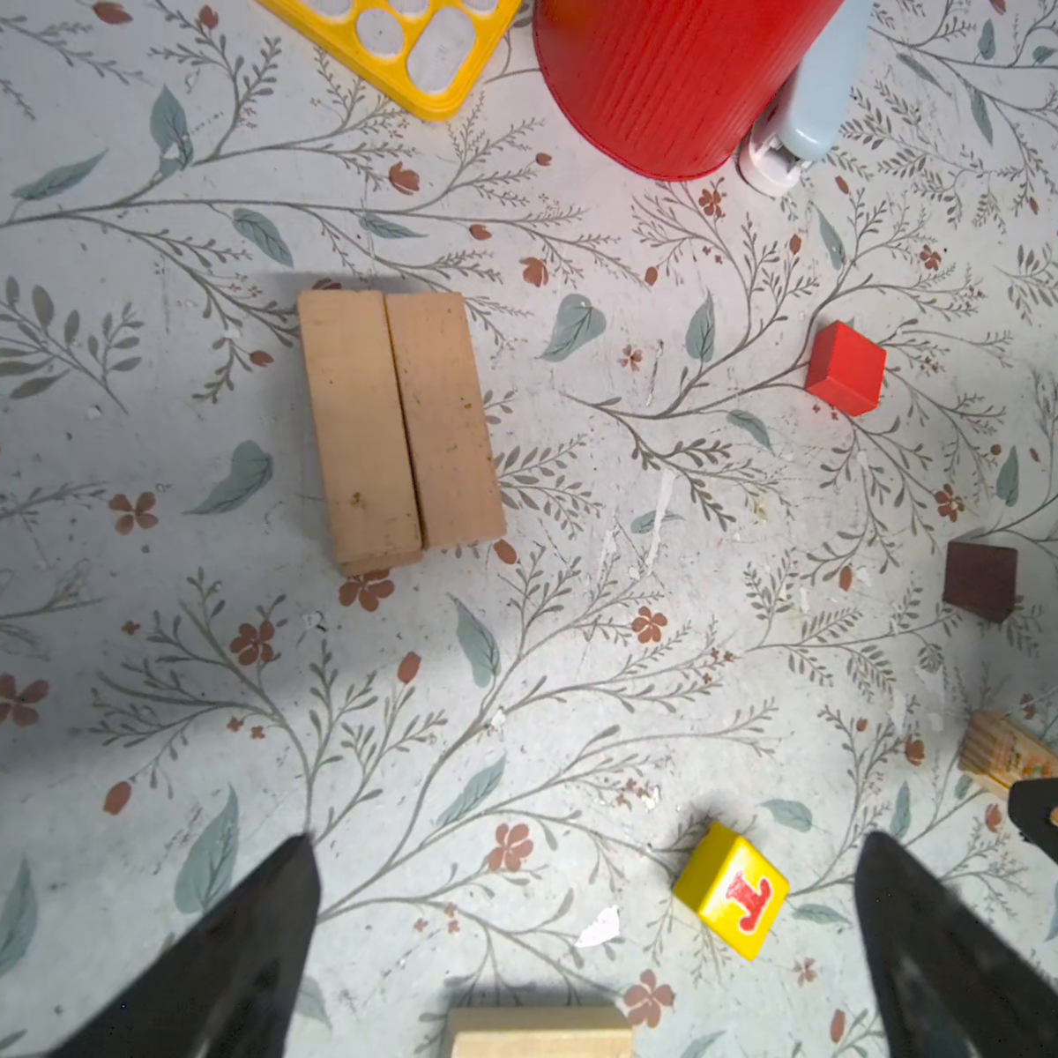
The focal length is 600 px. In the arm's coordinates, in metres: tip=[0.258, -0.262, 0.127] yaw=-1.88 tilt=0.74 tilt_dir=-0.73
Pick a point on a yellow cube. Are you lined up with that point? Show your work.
Yellow cube: at (729, 887)
Going straight down, the gripper lands at: (459, 759)
Error right in the image ≈ 0.093 m
Error up in the image ≈ -0.044 m
Image right, in the arm's axes = (cos(yaw), sin(yaw)) = (cos(-1.88), sin(-1.88)) = (-0.304, -0.953)
Image up, in the arm's axes = (-sin(yaw), cos(yaw)) = (0.953, -0.304)
Move = error right × image right + error up × image up = 0.093 × (-0.304, -0.953) + (-0.044) × (0.953, -0.304) = (-0.070, -0.075) m
Target = tip + move = (0.258, -0.262) + (-0.070, -0.075) = (0.188, -0.337) m
Distance to move = √((-0.070)² + (-0.075)²) = 0.103 m
Lined up (within 0.02 m)? 0.103 ≥ 0.02, so no
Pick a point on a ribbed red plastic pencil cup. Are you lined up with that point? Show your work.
Ribbed red plastic pencil cup: at (665, 75)
Going straight down, the gripper lands at: (459, 759)
Error right in the image ≈ 0.059 m
Error up in the image ≈ 0.226 m
Image right, in the arm's axes = (cos(yaw), sin(yaw)) = (cos(-1.88), sin(-1.88)) = (-0.304, -0.953)
Image up, in the arm's axes = (-sin(yaw), cos(yaw)) = (0.953, -0.304)
Move = error right × image right + error up × image up = 0.059 × (-0.304, -0.953) + 0.226 × (0.953, -0.304) = (0.197, -0.125) m
Target = tip + move = (0.258, -0.262) + (0.197, -0.125) = (0.455, -0.387) m
Distance to move = √(0.197² + (-0.125)²) = 0.233 m
Lined up (within 0.02 m)? 0.233 ≥ 0.02, so no
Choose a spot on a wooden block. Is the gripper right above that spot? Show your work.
Wooden block: at (453, 465)
Going straight down, the gripper lands at: (459, 759)
Error right in the image ≈ -0.010 m
Error up in the image ≈ 0.086 m
Image right, in the arm's axes = (cos(yaw), sin(yaw)) = (cos(-1.88), sin(-1.88)) = (-0.304, -0.953)
Image up, in the arm's axes = (-sin(yaw), cos(yaw)) = (0.953, -0.304)
Move = error right × image right + error up × image up = -0.010 × (-0.304, -0.953) + 0.086 × (0.953, -0.304) = (0.085, -0.017) m
Target = tip + move = (0.258, -0.262) + (0.085, -0.017) = (0.343, -0.279) m
Distance to move = √(0.085² + (-0.017)²) = 0.087 m
Lined up (within 0.02 m)? 0.087 ≥ 0.02, so no
